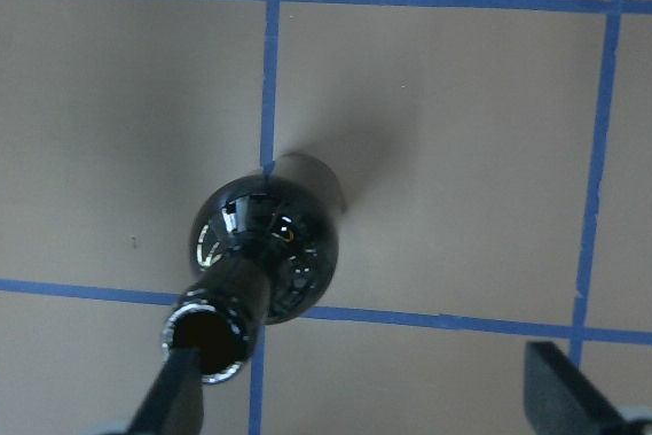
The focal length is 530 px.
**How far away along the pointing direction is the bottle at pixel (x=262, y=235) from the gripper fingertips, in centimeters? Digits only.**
7.5

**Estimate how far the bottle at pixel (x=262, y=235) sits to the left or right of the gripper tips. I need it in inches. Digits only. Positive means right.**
-1.5

